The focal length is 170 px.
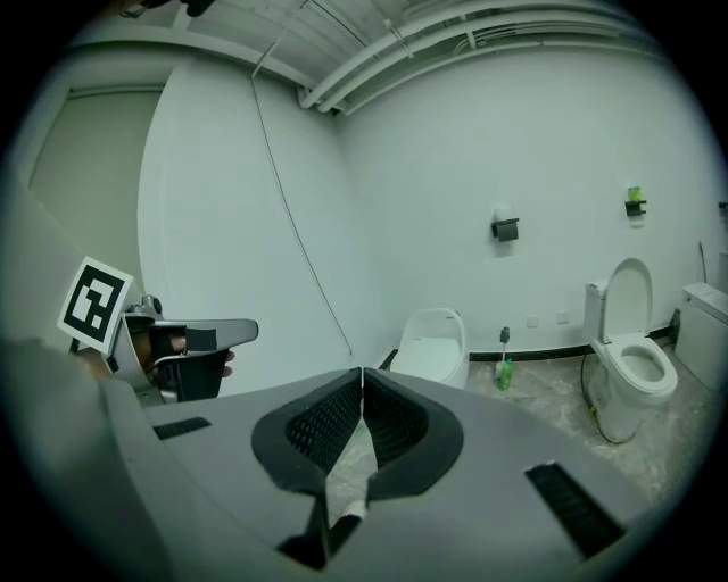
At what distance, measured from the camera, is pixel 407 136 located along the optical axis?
1.08 m

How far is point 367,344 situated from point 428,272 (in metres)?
0.77

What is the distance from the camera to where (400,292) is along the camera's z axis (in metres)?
1.52

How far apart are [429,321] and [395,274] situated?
55.2cm

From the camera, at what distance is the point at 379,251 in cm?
152.9

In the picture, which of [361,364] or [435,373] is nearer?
[435,373]

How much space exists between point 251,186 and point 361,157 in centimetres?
105.6

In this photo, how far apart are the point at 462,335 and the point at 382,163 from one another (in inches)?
57.16

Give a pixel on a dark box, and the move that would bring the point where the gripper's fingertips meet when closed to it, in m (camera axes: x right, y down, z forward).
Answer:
(505, 229), offset (0.887, -0.420, 0.764)

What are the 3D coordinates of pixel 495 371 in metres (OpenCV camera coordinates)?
(1.014, 0.654, 1.073)

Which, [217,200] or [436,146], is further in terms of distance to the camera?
[436,146]

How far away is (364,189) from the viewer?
1.43m

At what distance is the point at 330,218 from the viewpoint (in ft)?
3.95

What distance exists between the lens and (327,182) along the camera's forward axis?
1.21 meters

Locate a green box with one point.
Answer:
(635,191)

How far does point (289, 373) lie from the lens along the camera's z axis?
0.81 meters

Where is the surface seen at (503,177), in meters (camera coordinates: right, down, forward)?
(0.919, -0.730, 0.842)

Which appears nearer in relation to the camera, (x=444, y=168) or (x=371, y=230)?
(x=444, y=168)

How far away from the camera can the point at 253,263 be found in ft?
2.42
